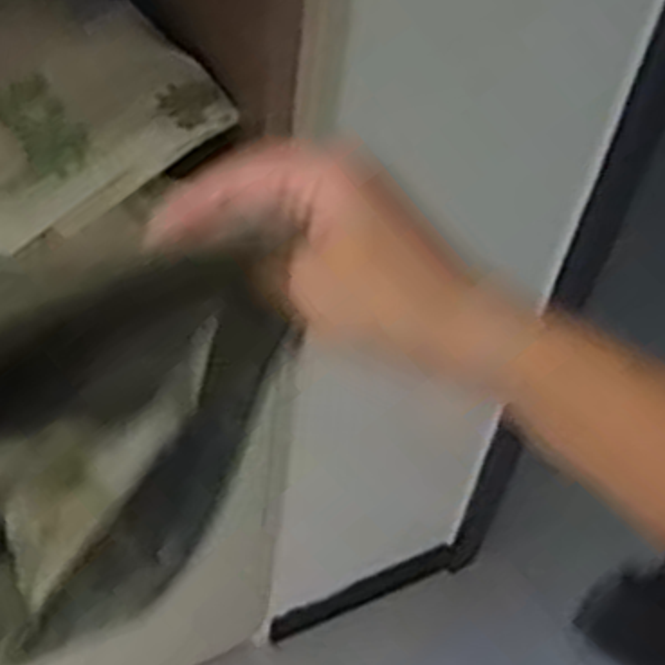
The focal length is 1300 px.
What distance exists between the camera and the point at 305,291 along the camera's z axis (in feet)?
1.600

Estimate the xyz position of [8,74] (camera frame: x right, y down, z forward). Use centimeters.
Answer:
(-22.3, -17.8, 88.0)

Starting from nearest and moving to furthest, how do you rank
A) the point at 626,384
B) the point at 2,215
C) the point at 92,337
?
the point at 626,384, the point at 92,337, the point at 2,215

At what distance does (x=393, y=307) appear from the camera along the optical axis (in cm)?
48.2

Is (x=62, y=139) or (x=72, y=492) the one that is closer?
(x=72, y=492)

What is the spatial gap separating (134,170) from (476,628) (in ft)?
3.428

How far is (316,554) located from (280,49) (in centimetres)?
96.7

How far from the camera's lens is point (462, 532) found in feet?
5.480

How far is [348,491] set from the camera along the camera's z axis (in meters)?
1.649

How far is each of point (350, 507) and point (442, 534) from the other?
0.399ft

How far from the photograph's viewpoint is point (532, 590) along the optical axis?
5.558 ft

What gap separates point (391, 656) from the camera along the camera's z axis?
1.711 meters

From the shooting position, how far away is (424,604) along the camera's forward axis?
170.3 centimetres

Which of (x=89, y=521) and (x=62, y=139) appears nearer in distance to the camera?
(x=89, y=521)

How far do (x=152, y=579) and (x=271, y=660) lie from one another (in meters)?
1.250

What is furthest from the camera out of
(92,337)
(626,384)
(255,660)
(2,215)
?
(255,660)

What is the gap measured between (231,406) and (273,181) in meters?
0.086

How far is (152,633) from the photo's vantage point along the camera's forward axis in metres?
1.591

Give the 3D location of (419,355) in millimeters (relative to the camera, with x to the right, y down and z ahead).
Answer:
(31, 8, 482)

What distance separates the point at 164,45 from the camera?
0.889m

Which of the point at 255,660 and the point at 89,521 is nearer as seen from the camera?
the point at 89,521

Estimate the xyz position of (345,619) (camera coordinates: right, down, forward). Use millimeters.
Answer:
(15, 369, 1690)

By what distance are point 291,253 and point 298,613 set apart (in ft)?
3.924
